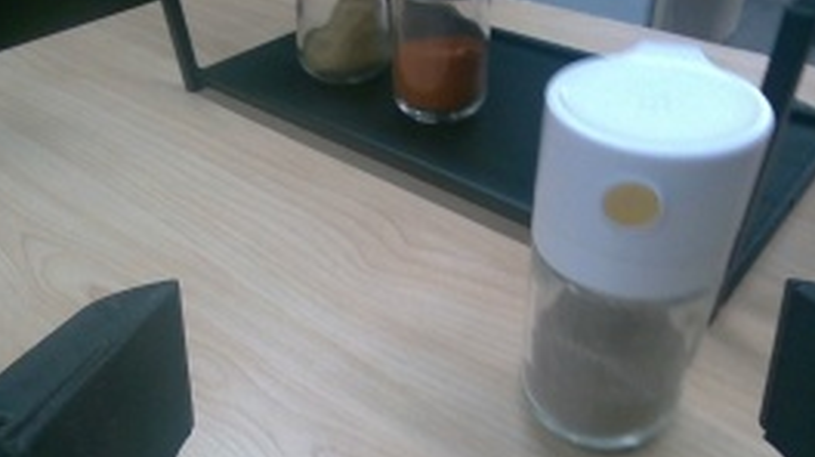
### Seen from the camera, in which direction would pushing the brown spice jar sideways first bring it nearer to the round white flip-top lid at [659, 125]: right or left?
Right.

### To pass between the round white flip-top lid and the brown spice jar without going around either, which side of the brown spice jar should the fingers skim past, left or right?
Right.

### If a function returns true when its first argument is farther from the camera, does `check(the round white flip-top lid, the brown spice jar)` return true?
No.

